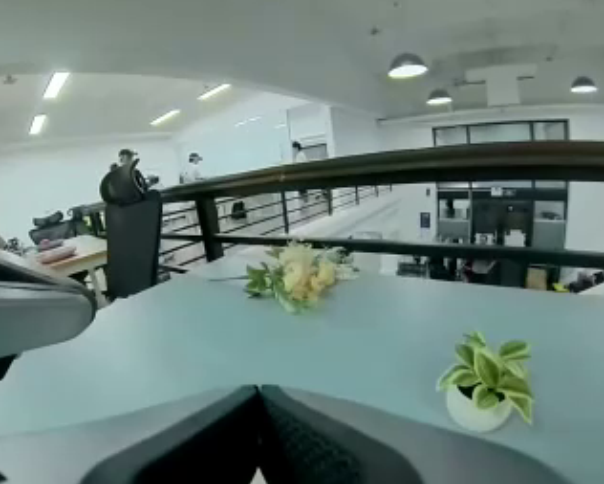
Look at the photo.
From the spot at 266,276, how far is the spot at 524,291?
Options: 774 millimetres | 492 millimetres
492 millimetres
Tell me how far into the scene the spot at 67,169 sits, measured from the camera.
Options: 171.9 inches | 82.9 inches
171.9 inches
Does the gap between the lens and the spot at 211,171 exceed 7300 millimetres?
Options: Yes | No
No
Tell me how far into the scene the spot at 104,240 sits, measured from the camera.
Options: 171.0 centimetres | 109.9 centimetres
171.0 centimetres
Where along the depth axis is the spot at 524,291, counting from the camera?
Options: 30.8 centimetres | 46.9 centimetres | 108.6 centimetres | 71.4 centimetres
46.9 centimetres
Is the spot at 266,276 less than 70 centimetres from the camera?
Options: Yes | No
Yes
